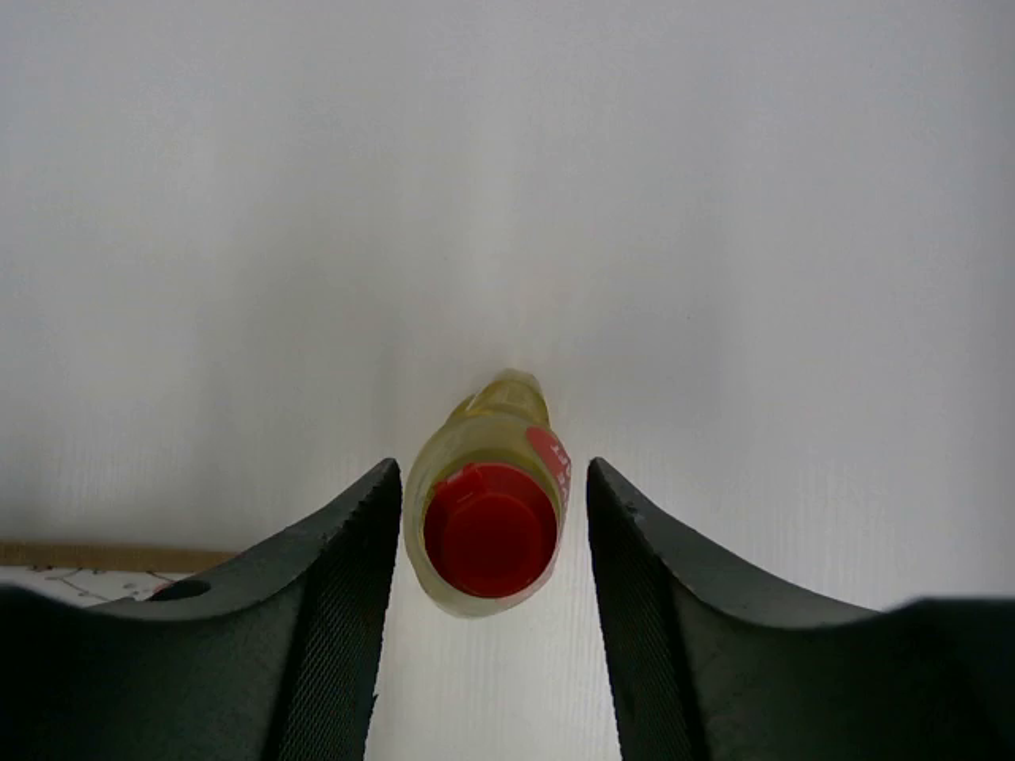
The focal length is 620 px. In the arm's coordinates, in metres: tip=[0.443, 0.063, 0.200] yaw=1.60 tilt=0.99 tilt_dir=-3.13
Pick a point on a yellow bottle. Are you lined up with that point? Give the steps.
Yellow bottle: pixel (487, 484)
Spot straight below the gripper: (492, 470)
Gap right in the picture: about -0.001 m
Gap up in the picture: about -0.002 m
Picture right, in the arm's axes = (cos(yaw), sin(yaw)) = (cos(1.60), sin(1.60)) = (-0.029, 1.000)
Picture up, in the arm's axes = (-sin(yaw), cos(yaw)) = (-1.000, -0.029)
Move = gap right * picture right + gap up * picture up = -0.001 * (-0.029, 1.000) + (-0.002) * (-1.000, -0.029) = (0.002, -0.001) m
Target = tip + move = (0.443, 0.063) + (0.002, -0.001) = (0.445, 0.062) m
Distance to move = sqrt(0.002^2 + (-0.001)^2) = 0.002 m
Lined up (within 0.02 m)? 0.002 < 0.02, so yes
